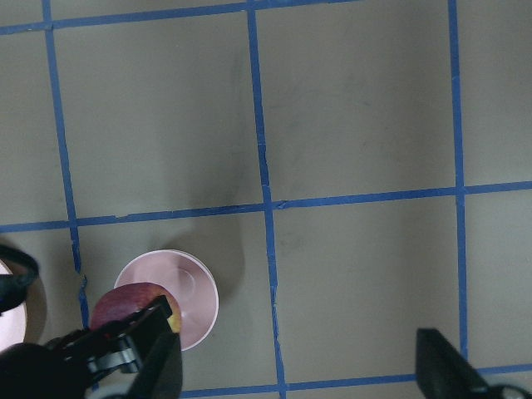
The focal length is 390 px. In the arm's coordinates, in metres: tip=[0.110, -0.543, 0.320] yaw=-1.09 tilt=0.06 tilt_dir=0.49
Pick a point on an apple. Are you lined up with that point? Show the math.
Apple: pixel (128, 298)
Where the gripper would land: (280, 236)
Offset right in the image ≈ -0.153 m
Offset up in the image ≈ -0.044 m
Image right, in the arm's axes = (cos(yaw), sin(yaw)) = (cos(-1.09), sin(-1.09)) = (0.462, -0.887)
Image up, in the arm's axes = (-sin(yaw), cos(yaw)) = (0.887, 0.462)
Move = offset right × image right + offset up × image up = -0.153 × (0.462, -0.887) + (-0.044) × (0.887, 0.462) = (-0.110, 0.115) m
Goal = tip + move = (0.110, -0.543) + (-0.110, 0.115) = (0.000, -0.428) m
Length of the move = √((-0.110)² + 0.115²) = 0.159 m
Lined up (within 0.02 m)? 0.159 ≥ 0.02, so no
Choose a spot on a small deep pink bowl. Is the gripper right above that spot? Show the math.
Small deep pink bowl: pixel (172, 269)
Where the gripper would land: (280, 236)
Offset right in the image ≈ -0.136 m
Offset up in the image ≈ -0.038 m
Image right, in the arm's axes = (cos(yaw), sin(yaw)) = (cos(-1.09), sin(-1.09)) = (0.462, -0.887)
Image up, in the arm's axes = (-sin(yaw), cos(yaw)) = (0.887, 0.462)
Move = offset right × image right + offset up × image up = -0.136 × (0.462, -0.887) + (-0.038) × (0.887, 0.462) = (-0.097, 0.103) m
Goal = tip + move = (0.110, -0.543) + (-0.097, 0.103) = (0.013, -0.440) m
Length of the move = √((-0.097)² + 0.103²) = 0.141 m
Lined up (within 0.02 m)? 0.141 ≥ 0.02, so no
